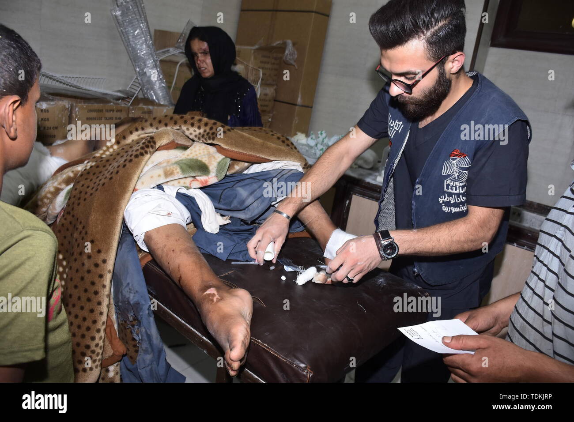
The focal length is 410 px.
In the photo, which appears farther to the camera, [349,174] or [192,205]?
[349,174]

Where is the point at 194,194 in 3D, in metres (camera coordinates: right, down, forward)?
(-0.38, -0.07, 1.66)

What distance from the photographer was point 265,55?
337cm

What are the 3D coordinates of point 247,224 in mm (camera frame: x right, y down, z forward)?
(-172, 57, 1789)

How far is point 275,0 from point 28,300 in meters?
3.38

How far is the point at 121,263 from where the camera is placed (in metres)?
1.46

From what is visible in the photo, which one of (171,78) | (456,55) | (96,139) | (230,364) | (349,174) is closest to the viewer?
(230,364)

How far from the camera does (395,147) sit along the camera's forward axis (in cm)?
164

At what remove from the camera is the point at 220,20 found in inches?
157

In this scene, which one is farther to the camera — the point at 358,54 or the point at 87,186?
the point at 358,54

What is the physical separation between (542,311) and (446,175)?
1.79 ft

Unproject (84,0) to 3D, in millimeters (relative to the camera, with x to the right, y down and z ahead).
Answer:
(-1558, -1623, 3162)

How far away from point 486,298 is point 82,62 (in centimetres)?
339

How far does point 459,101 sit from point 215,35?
1889 millimetres

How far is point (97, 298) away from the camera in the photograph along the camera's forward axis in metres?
1.39

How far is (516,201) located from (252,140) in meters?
1.11

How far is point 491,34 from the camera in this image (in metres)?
2.75

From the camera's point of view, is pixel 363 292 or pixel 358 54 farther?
pixel 358 54

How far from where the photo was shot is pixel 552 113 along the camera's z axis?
2.55 metres

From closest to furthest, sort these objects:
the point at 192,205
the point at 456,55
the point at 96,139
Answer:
the point at 456,55 → the point at 192,205 → the point at 96,139

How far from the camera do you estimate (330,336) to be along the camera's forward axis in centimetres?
117

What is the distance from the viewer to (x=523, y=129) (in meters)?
1.35

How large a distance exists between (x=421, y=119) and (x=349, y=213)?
136cm
